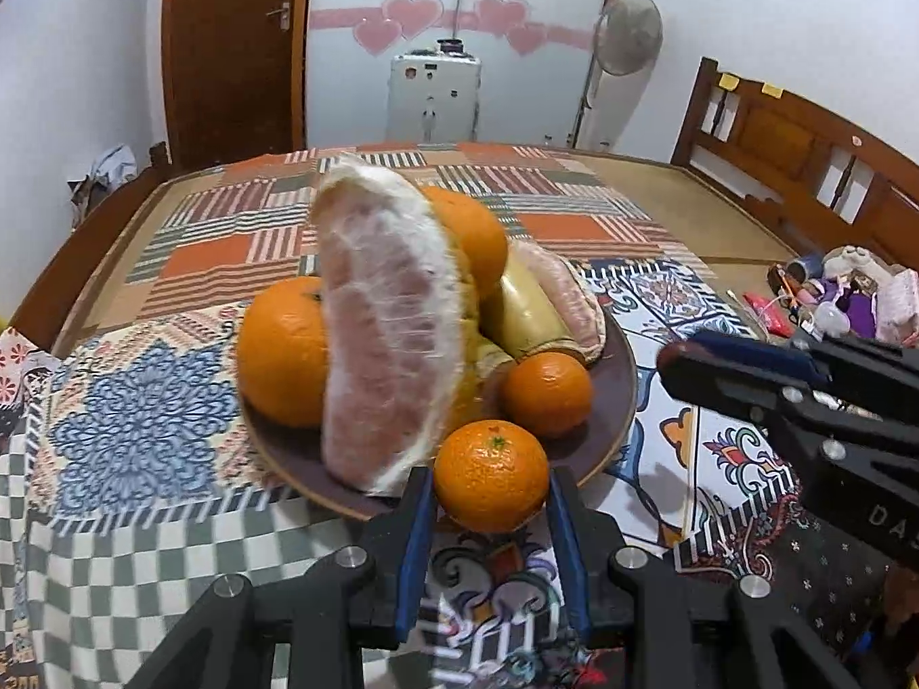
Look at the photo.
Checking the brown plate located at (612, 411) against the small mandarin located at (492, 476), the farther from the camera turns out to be the brown plate.
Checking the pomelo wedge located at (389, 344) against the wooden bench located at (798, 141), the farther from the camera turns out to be the wooden bench.
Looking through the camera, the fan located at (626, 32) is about 119.3 centimeters away.
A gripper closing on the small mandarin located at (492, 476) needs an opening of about 3.1 centimeters.
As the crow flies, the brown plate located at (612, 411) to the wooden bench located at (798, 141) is 140.0 centimeters.
